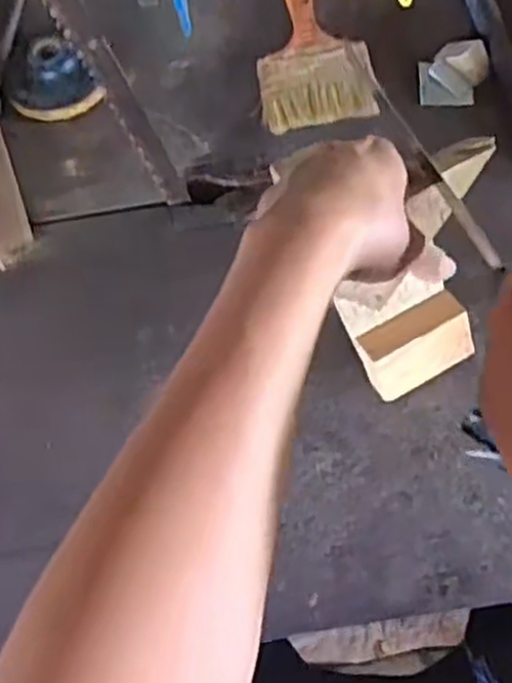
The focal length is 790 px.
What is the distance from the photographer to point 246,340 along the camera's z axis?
1.009 ft

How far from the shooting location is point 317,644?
1.152 m

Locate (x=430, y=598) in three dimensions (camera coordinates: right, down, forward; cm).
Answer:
(10.7, 15.8, 48.0)

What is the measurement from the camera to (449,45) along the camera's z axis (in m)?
0.623

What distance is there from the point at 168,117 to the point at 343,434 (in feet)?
0.992

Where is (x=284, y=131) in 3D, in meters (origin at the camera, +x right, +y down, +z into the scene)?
(0.023, -0.164, 0.618)

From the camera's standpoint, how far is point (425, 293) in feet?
1.652

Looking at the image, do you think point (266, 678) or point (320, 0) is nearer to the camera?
point (266, 678)

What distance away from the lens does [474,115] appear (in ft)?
1.967

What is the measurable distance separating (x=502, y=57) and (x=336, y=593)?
42.1 cm

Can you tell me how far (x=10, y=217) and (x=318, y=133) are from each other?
246 millimetres

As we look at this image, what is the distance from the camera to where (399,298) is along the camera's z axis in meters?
0.502

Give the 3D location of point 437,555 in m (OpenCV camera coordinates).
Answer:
(0.114, 0.134, 0.488)

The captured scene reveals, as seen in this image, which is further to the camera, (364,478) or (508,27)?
(508,27)

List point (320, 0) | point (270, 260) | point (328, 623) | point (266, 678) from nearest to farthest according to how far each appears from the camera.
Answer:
point (270, 260) → point (328, 623) → point (266, 678) → point (320, 0)

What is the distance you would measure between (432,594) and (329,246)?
0.253 m

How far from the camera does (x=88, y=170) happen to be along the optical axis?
0.634 m

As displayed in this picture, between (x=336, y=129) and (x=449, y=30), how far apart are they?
5.02 inches

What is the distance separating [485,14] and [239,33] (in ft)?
0.667

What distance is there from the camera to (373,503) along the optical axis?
0.505 m

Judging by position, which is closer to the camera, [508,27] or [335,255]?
[335,255]

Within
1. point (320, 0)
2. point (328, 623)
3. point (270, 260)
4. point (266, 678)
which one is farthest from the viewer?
point (320, 0)

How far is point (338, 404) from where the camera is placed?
528 mm
